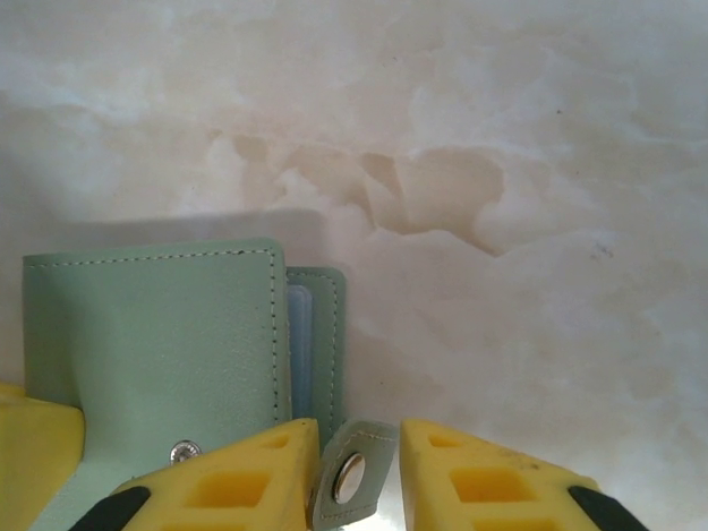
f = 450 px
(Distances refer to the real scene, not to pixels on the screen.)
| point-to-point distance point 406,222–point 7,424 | 10cm. |
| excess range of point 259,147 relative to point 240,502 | 5cm. |
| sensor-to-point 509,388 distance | 12cm. |
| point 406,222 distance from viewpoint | 12cm. |
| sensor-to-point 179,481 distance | 7cm. |
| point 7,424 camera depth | 9cm. |
